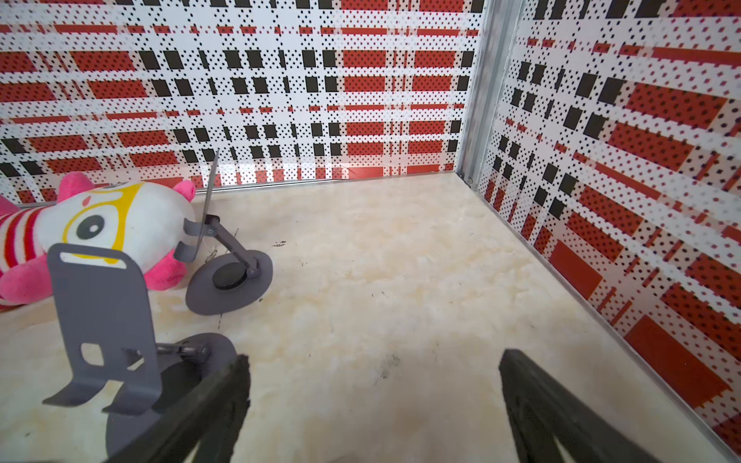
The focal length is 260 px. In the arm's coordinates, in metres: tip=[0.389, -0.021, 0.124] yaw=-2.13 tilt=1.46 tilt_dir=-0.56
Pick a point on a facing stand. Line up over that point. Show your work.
Facing stand: at (105, 305)
Going straight down, the gripper lands: below the picture
Error right in the picture ≈ -0.142 m
Error up in the picture ≈ 0.043 m
Picture right, in the arm's axes = (cos(yaw), sin(yaw)) = (cos(-2.13), sin(-2.13)) = (-0.531, -0.848)
Picture up, in the arm's axes = (-sin(yaw), cos(yaw)) = (0.848, -0.531)
Move = error right · picture right + error up · picture up = -0.142 · (-0.531, -0.848) + 0.043 · (0.848, -0.531) = (0.112, 0.098) m
Target = tip + move = (0.389, -0.021) + (0.112, 0.098) = (0.501, 0.077) m
Length of the move = √(0.112² + 0.098²) = 0.149 m
Lined up to begin with (within 0.02 m)? 0.149 ≥ 0.02, so no
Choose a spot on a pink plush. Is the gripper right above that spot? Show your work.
Pink plush: at (112, 224)
Going straight down, the gripper lands: below the picture
Error right in the picture ≈ -0.228 m
Error up in the picture ≈ 0.139 m
Picture right, in the arm's axes = (cos(yaw), sin(yaw)) = (cos(-2.13), sin(-2.13)) = (-0.531, -0.848)
Picture up, in the arm's axes = (-sin(yaw), cos(yaw)) = (0.848, -0.531)
Move = error right · picture right + error up · picture up = -0.228 · (-0.531, -0.848) + 0.139 · (0.848, -0.531) = (0.239, 0.120) m
Target = tip + move = (0.389, -0.021) + (0.239, 0.120) = (0.628, 0.099) m
Length of the move = √(0.239² + 0.120²) = 0.267 m
Lined up (within 0.02 m)? 0.267 ≥ 0.02, so no
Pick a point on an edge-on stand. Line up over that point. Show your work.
Edge-on stand: at (240, 299)
Going straight down, the gripper lands: below the picture
Error right in the picture ≈ -0.130 m
Error up in the picture ≈ 0.125 m
Picture right, in the arm's axes = (cos(yaw), sin(yaw)) = (cos(-2.13), sin(-2.13)) = (-0.531, -0.848)
Picture up, in the arm's axes = (-sin(yaw), cos(yaw)) = (0.848, -0.531)
Move = error right · picture right + error up · picture up = -0.130 · (-0.531, -0.848) + 0.125 · (0.848, -0.531) = (0.175, 0.044) m
Target = tip + move = (0.389, -0.021) + (0.175, 0.044) = (0.564, 0.023) m
Length of the move = √(0.175² + 0.044²) = 0.180 m
Lined up to begin with (within 0.02 m)? 0.180 ≥ 0.02, so no
